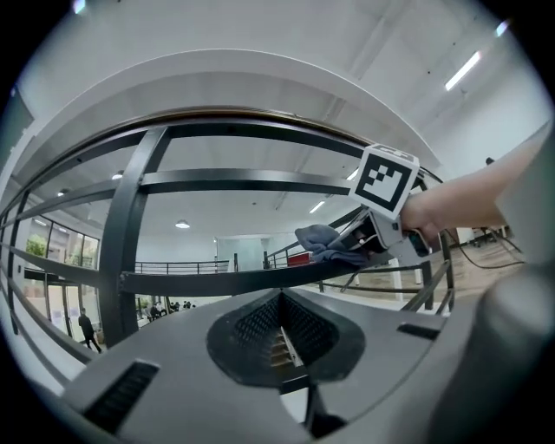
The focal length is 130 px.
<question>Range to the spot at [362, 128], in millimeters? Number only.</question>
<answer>2658</answer>
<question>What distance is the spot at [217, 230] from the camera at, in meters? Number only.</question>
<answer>6.255</answer>
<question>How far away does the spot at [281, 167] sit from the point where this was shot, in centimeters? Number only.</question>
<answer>431.3</answer>
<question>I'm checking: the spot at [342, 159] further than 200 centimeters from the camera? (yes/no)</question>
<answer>Yes</answer>
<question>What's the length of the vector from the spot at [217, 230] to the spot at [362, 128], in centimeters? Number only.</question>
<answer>705.2</answer>
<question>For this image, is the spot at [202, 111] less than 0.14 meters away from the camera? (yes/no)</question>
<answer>No</answer>
